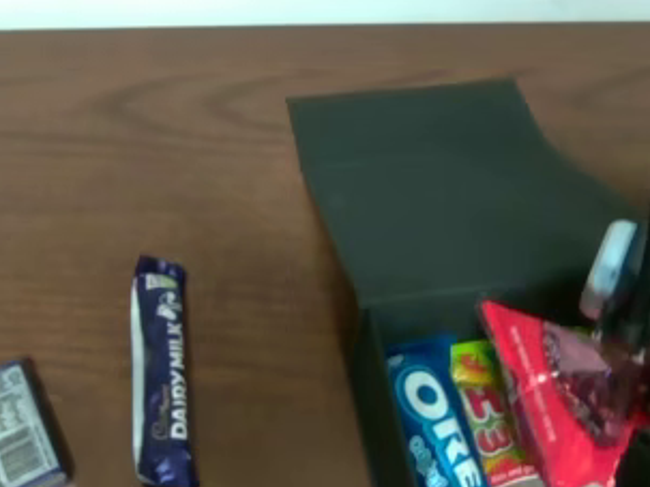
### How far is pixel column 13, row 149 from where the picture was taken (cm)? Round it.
52

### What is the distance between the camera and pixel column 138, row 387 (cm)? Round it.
40

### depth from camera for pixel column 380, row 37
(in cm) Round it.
63

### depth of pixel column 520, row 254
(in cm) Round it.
42

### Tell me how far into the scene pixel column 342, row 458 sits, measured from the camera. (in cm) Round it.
41

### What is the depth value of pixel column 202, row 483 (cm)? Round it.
39

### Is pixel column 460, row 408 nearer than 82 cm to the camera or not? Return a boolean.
True

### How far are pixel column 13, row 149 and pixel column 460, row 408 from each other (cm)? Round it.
38

